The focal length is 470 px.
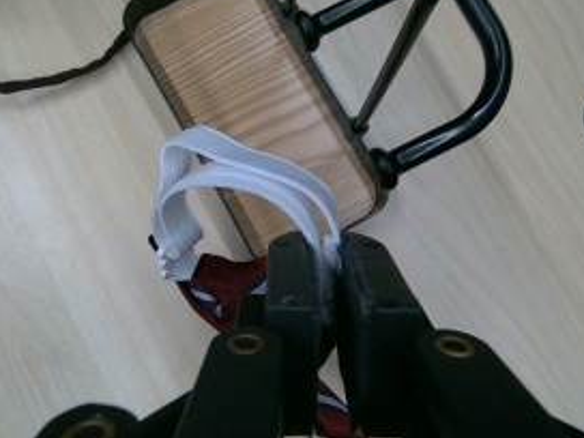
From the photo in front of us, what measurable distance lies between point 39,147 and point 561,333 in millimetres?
387

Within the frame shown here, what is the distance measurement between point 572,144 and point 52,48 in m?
0.382

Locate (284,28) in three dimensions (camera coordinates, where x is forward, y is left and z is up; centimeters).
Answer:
(32.7, 0.5, 13.2)

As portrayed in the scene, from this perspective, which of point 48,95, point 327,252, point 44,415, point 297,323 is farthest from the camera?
point 48,95

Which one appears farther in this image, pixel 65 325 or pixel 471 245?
pixel 471 245

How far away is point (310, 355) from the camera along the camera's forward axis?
0.242 ft

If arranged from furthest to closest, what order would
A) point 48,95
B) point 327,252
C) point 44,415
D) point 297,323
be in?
1. point 48,95
2. point 44,415
3. point 327,252
4. point 297,323

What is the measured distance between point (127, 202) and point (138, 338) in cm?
9.1

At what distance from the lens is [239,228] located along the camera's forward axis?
1.023 ft

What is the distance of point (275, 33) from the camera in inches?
13.06

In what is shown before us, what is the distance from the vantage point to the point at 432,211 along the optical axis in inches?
13.22

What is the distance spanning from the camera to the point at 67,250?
1.007 feet

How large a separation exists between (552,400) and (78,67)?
0.405 meters

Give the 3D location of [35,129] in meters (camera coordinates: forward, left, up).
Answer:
(0.316, 0.176, 0.061)

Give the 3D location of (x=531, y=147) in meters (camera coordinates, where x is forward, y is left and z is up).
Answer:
(0.350, -0.176, 0.053)

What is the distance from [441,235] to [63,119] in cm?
27.6

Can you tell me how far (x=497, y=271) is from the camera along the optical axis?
0.334 m

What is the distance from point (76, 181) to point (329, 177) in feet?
0.567

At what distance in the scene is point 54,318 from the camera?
0.300 m

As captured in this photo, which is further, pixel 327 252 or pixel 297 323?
pixel 327 252

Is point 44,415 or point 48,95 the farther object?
point 48,95

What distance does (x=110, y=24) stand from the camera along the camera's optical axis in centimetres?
33.0

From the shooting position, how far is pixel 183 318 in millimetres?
308
